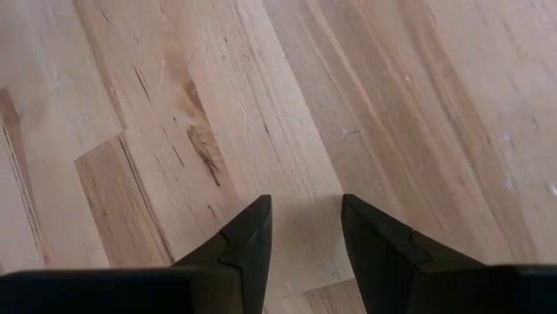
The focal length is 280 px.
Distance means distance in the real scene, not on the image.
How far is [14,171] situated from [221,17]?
0.519 feet

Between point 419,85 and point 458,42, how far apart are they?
0.060 feet

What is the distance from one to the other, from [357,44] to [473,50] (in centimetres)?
3.8

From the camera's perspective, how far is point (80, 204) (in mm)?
151

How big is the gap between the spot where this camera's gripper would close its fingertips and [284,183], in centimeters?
1.4

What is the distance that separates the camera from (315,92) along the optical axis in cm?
10.9

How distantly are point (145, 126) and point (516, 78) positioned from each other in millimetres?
149

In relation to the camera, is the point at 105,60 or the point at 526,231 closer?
the point at 526,231

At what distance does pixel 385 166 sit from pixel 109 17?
0.15 metres

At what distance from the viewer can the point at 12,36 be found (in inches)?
6.46

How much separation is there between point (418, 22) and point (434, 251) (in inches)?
3.05

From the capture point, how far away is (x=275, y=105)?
114mm

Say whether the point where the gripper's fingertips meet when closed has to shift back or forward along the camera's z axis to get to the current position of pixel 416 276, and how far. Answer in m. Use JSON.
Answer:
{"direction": "back", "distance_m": 0.052}

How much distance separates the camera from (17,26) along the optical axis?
0.533 ft

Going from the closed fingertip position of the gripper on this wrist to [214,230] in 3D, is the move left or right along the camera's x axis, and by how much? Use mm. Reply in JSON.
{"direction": "left", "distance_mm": 41}

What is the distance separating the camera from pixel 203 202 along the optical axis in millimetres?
126

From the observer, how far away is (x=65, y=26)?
0.494ft

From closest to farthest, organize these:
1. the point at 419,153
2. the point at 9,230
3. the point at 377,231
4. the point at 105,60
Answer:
the point at 377,231 → the point at 419,153 → the point at 105,60 → the point at 9,230

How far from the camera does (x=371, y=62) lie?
0.337ft

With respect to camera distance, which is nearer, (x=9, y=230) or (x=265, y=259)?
(x=265, y=259)

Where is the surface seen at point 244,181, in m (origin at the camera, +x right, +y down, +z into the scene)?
(-0.017, 0.011, 0.120)

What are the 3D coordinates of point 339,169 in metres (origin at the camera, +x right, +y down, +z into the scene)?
(0.021, 0.005, 0.107)

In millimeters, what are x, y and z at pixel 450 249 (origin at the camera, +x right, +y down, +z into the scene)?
(39, 22, 65)

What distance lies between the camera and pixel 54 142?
156 millimetres

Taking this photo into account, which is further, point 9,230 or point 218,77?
point 9,230

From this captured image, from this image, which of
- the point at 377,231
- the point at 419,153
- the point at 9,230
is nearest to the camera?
the point at 377,231

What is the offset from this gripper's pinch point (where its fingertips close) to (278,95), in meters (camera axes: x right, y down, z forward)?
(-0.013, -0.043, 0.005)
